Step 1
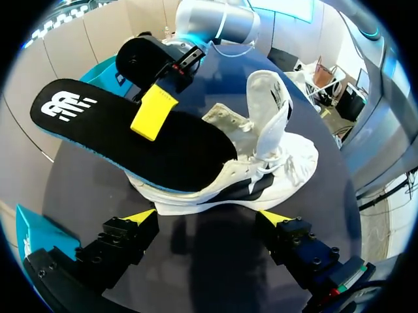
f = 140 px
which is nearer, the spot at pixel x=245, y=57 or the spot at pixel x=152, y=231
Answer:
Pretty sure it's the spot at pixel x=152, y=231.
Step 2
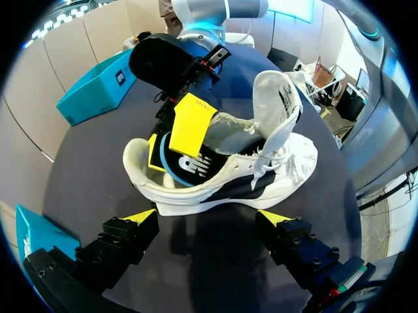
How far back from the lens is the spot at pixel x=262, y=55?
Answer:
Roughly 57.7 cm from the viewpoint.
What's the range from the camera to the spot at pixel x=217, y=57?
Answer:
Roughly 10.7 cm from the viewpoint.
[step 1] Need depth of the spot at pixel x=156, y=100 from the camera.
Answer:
Maybe 9.1 cm.
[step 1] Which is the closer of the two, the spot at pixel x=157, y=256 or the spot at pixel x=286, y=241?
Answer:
That would be the spot at pixel x=286, y=241.
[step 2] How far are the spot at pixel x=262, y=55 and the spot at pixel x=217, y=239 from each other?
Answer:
About 87.6 cm apart.
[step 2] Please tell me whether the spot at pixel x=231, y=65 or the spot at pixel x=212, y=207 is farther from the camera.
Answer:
The spot at pixel x=231, y=65 is farther.
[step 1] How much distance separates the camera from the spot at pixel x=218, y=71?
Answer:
It's about 43.4 cm away.
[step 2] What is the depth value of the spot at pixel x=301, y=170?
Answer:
About 16.2 cm.
